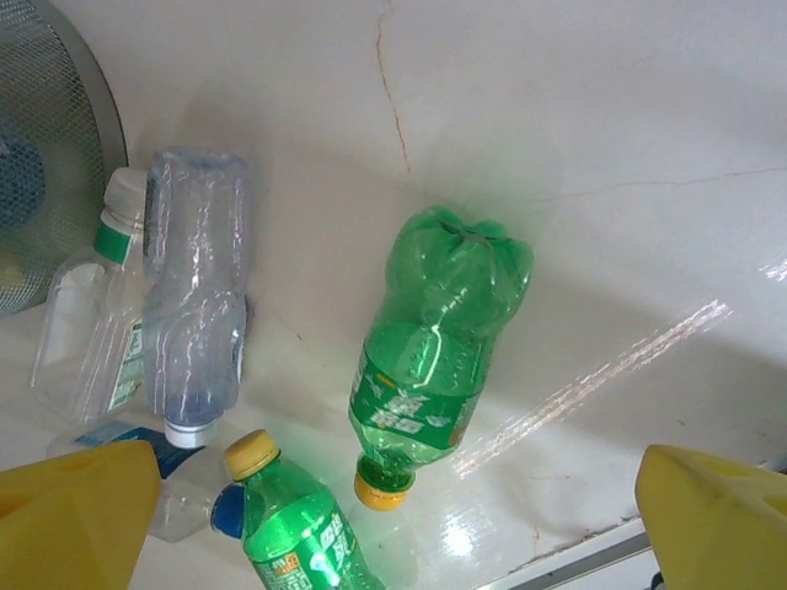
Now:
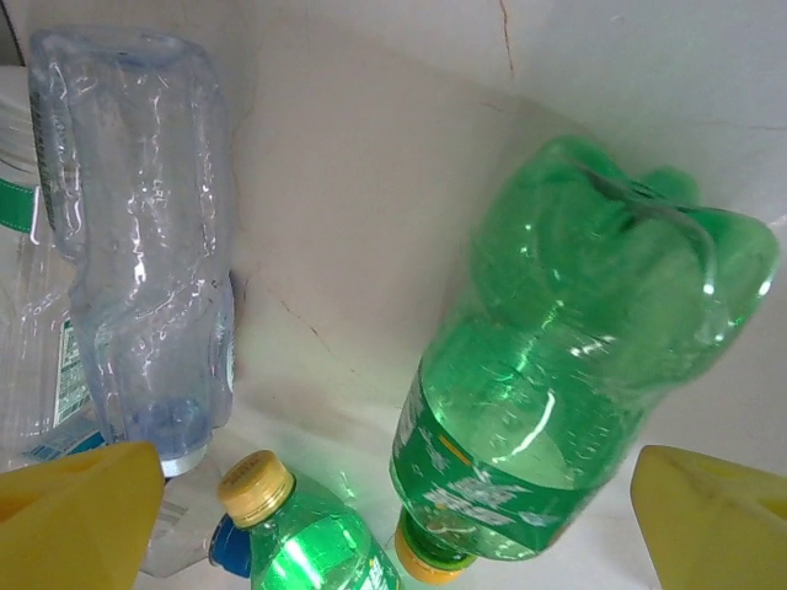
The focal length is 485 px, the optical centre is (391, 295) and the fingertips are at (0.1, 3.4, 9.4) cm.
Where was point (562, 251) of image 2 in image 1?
[429, 259]
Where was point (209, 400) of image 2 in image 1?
[224, 382]
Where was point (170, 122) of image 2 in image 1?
[222, 197]
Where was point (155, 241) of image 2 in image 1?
[206, 263]
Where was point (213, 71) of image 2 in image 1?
[247, 171]
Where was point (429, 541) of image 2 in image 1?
[378, 473]
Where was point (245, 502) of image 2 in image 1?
[243, 458]
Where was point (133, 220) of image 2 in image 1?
[196, 248]
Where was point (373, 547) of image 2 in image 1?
[336, 508]
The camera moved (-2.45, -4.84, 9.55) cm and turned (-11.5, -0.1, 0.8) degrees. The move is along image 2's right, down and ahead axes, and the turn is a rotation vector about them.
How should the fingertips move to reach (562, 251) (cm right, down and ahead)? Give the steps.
Match in image 1: (429, 259)
Lens distortion: small
Without the rotation = (429, 259) rotated by (11.5, 0.1, -0.8) degrees = (430, 158)
Shift in x = 430 - 562 = -132 px
Pixels from centre = 430 - 391 = 39 px
Depth = (focal length · move right - pixels from centre · move ahead) / shift = (485 · (-2.45) - 39 · 9.55) / (-132) = (-1188.25 - 372.45) / (-132) = -1560.7 / (-132) = 11.8 cm
Right of the camera = (x - centre x) · depth / focal length = (562 - 391) · 11.8 / 485 = 4.2 cm
Down from the camera = (y - centre y) · depth / focal length = (251 - 295) · 11.8 / 485 = -1.1 cm
Offset = (right, down, depth) - fingertips = (4.2, -1.1, 11.8) - (0.1, 3.4, 9.4) = (4.1, -4.5, 2.4) cm
Would the fingertips close on that exact spot? no
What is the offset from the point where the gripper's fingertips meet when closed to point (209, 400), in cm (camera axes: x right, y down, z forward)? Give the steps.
Match in image 1: (224, 382)
Lens distortion: small
Without the rotation = (224, 382) rotated by (11.5, 0.1, -0.8) degrees = (228, 286)
Shift in y = 286 - 400 = -114 px
Pixels from centre = 286 - 295 = -9 px
Depth = (focal length · move down - pixels from centre · move ahead) / shift = (485 · (-4.84) - (-9) · 9.55) / (-114) = (-2347.4 - (-85.95)) / (-114) = -2261.45 / (-114) = 19.8 cm
Right of the camera = (x - centre x) · depth / focal length = (209 - 391) · 19.8 / 485 = -7.4 cm
Down from the camera = (y - centre y) · depth / focal length = (400 - 295) · 19.8 / 485 = 4.3 cm
Offset = (right, down, depth) - fingertips = (-7.4, 4.3, 19.8) - (0.1, 3.4, 9.4) = (-7.5, 0.9, 10.4) cm
Would the fingertips close on that exact spot? no
